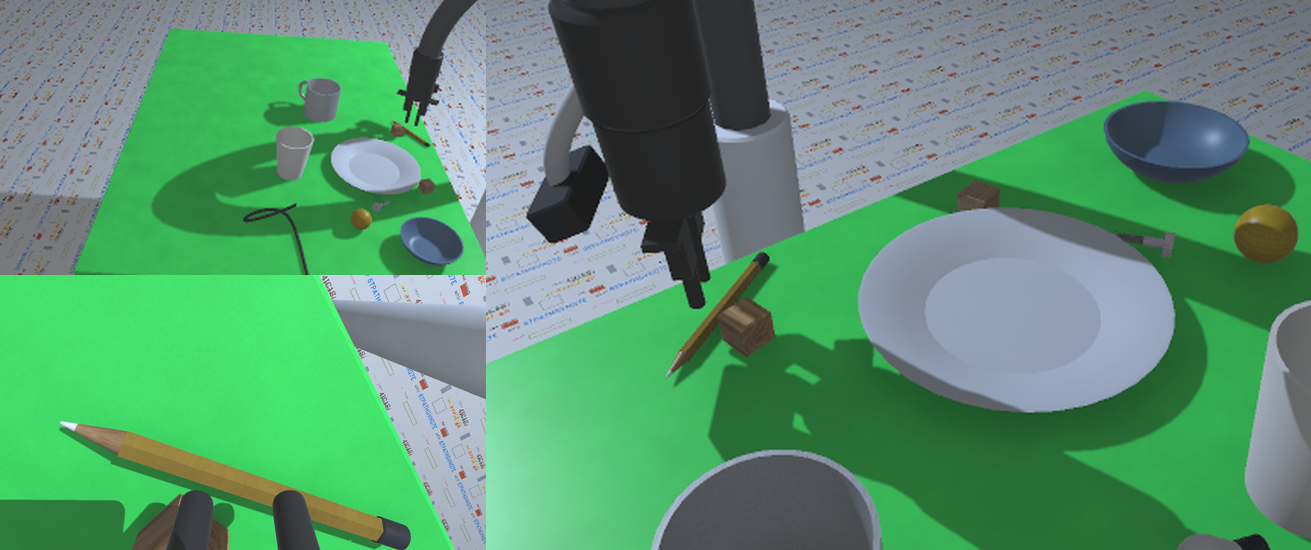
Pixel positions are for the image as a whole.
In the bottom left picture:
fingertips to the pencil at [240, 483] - 0.7 inches
